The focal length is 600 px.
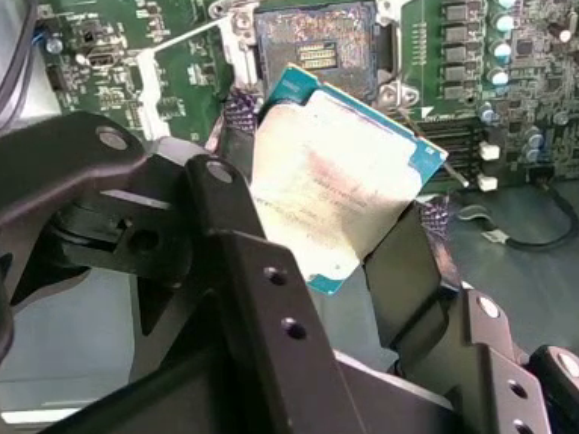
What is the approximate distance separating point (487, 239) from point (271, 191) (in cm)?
21.4

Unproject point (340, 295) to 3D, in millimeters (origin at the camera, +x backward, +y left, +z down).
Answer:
(-295, -25, 38)

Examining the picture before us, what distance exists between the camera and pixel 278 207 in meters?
0.142

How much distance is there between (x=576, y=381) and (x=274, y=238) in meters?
0.071

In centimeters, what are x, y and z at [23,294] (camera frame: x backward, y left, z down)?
(-10.2, 4.6, 1.3)

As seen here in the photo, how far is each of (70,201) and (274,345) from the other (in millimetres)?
44

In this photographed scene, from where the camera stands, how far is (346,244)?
14.9 centimetres

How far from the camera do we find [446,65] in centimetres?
31.0

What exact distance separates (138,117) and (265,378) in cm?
28.2

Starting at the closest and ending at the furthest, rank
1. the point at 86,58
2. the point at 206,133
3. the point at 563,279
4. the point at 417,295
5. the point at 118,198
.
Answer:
the point at 118,198
the point at 417,295
the point at 563,279
the point at 86,58
the point at 206,133

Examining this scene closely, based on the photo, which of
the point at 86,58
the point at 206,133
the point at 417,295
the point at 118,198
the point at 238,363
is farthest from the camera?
the point at 206,133

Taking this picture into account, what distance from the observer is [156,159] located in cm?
11.7

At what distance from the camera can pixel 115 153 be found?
0.102 metres

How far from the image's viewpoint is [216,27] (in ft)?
0.988

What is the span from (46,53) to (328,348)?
11.27 inches

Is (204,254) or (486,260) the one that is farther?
(486,260)

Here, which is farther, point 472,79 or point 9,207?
point 472,79

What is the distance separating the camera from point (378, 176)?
141 mm

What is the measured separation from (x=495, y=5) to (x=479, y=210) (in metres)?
0.110

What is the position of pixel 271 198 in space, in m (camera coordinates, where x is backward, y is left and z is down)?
(-0.141, 0.004, -0.004)

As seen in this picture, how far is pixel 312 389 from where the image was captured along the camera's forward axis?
0.231ft

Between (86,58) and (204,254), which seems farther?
(86,58)

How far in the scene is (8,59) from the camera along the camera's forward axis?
1.067ft
